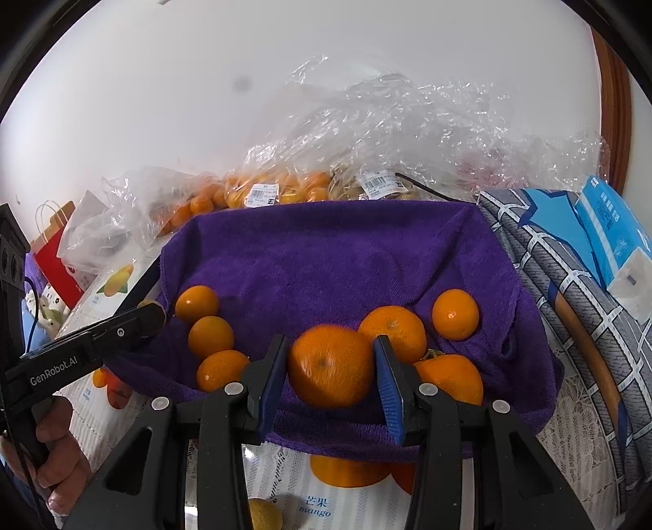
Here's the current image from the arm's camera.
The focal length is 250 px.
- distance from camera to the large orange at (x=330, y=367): 96 millimeters
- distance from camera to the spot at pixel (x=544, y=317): 141 millimeters
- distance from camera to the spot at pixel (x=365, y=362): 101 millimeters
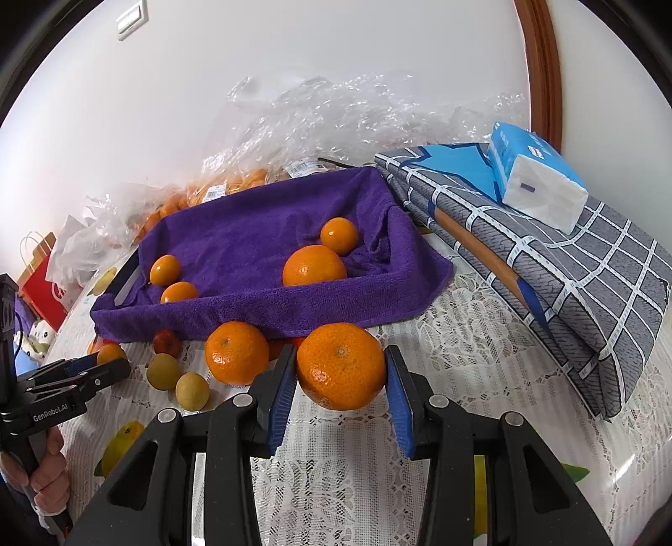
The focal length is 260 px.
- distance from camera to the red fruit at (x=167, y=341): 166 millimeters
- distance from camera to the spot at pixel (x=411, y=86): 342 millimeters
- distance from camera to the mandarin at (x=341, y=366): 99 millimeters
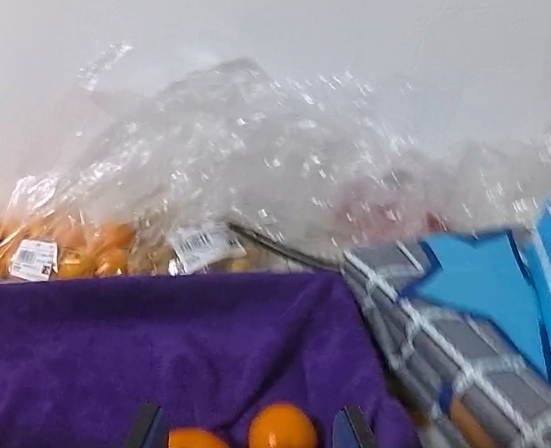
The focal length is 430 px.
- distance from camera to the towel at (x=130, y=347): 258 millimeters
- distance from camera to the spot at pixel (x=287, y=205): 363 millimeters
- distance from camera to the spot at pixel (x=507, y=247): 311 millimeters
